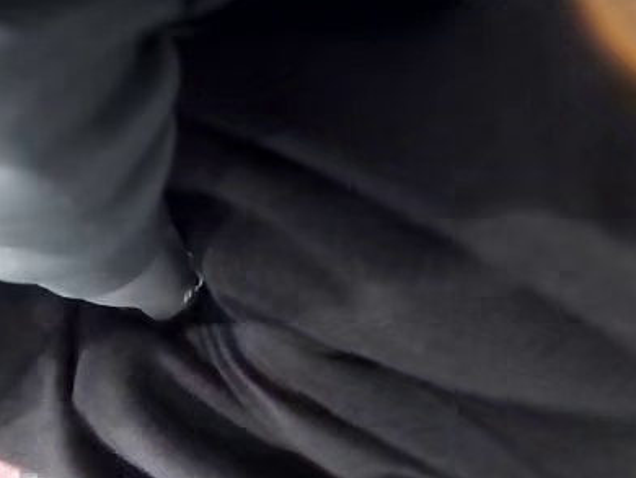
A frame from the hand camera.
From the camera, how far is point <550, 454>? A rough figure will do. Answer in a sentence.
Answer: The camera is 4 in from point <550, 454>.
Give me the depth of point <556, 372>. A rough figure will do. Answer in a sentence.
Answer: I'd estimate 4 in.
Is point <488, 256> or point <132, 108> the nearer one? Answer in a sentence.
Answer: Point <132, 108> is nearer.
